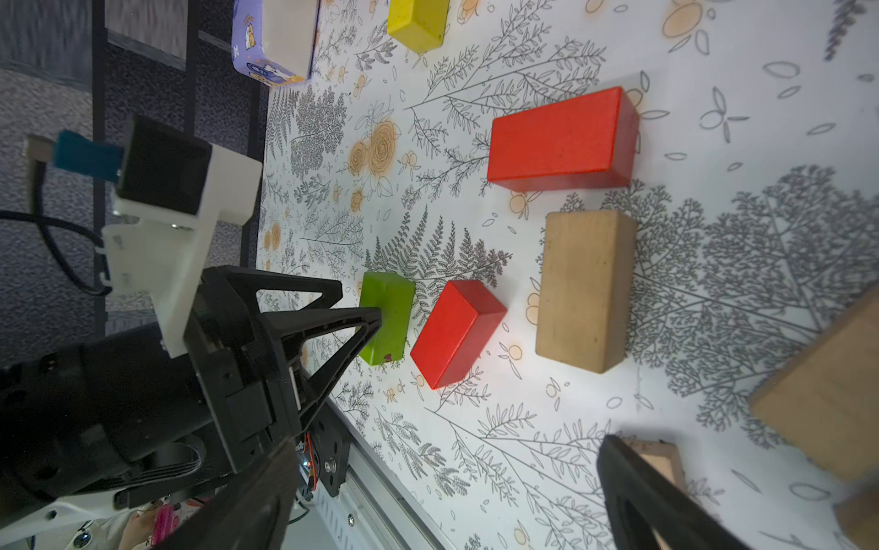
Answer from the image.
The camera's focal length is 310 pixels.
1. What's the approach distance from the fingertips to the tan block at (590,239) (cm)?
Around 5.2 centimeters to go.
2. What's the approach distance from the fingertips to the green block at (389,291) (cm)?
Around 13.0 centimeters to go.
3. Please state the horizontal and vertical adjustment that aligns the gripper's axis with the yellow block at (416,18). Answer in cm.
It's 2.0 centimeters left and 14.1 centimeters up in the gripper's frame.
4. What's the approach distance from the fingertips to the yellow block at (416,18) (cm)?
Around 19.4 centimeters to go.
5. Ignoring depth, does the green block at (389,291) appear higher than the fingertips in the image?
Yes.
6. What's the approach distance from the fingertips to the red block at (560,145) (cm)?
Around 7.7 centimeters to go.
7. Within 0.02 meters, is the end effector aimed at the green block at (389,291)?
No.
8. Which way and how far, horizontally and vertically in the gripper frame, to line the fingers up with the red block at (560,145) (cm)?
In the end effector's frame, pointing the fingers straight at the red block at (560,145) calls for a shift of 4.8 centimeters right and 7.6 centimeters up.
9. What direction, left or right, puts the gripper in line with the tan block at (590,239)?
Right.
